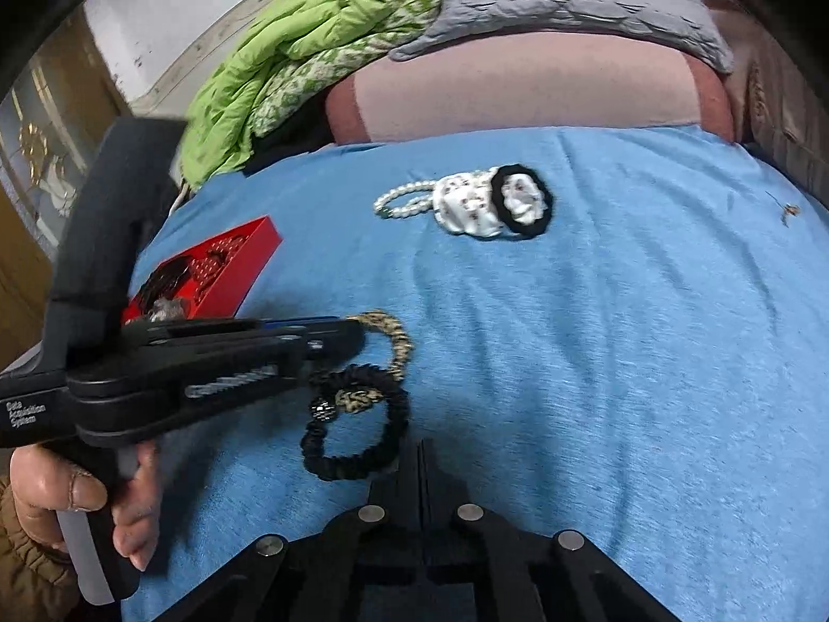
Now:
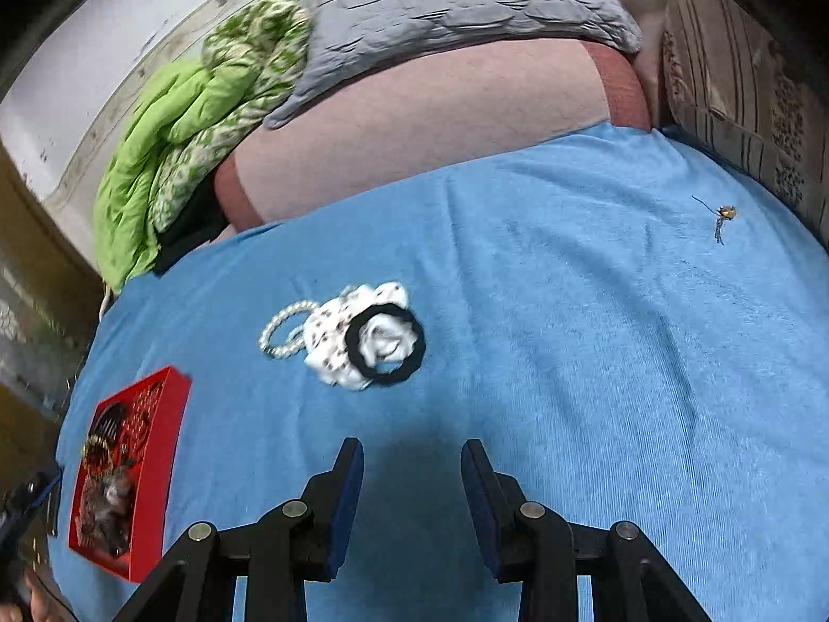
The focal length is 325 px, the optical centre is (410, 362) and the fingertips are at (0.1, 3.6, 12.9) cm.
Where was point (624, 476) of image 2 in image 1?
[729, 340]
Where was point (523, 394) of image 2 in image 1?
[639, 264]
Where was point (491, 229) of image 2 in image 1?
[603, 165]
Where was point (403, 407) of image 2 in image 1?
[529, 255]
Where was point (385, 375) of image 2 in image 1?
[519, 225]
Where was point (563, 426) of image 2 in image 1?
[674, 291]
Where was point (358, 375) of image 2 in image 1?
[493, 218]
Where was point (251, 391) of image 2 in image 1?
[359, 240]
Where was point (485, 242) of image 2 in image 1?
[598, 170]
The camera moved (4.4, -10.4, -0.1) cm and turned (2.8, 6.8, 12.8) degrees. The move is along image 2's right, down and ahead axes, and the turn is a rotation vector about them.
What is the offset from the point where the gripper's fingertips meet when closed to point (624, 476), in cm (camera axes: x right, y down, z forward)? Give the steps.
Match in image 1: (729, 340)
Lens distortion: too large to triangulate
Depth by eye ~ 13.6 cm
Right of the camera ~ 11.2 cm
Down from the camera ~ 6.0 cm
From the fingertips = (right, down, depth) - fingertips = (11.2, 6.0, 13.6) - (0.1, 3.6, 12.9) = (11.1, 2.4, 0.7) cm
Would the fingertips close on that exact spot? no
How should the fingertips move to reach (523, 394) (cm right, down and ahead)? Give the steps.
Match in image 1: (639, 264)
Lens distortion: too large to triangulate
Depth by eye ~ 18.4 cm
Right of the camera ~ 6.7 cm
Down from the camera ~ 1.9 cm
From the fingertips = (right, down, depth) - fingertips = (6.7, 1.9, 18.4) - (0.1, 3.6, 12.9) = (6.6, -1.7, 5.5) cm
Would the fingertips close on that exact spot? no
